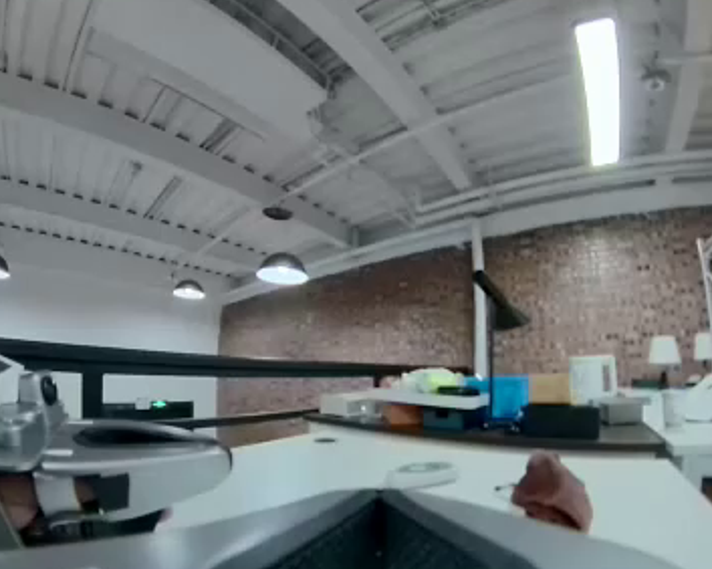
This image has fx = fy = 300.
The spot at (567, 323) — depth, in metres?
It's about 2.401 m away.
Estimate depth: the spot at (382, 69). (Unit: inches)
Roughly 69.7 in from the viewpoint.
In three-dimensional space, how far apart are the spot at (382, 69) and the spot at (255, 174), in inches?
That's roughly 77.0 in.
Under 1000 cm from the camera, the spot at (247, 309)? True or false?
true
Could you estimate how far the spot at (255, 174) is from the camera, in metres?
Maybe 3.277 m.
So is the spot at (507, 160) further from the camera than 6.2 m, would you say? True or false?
false
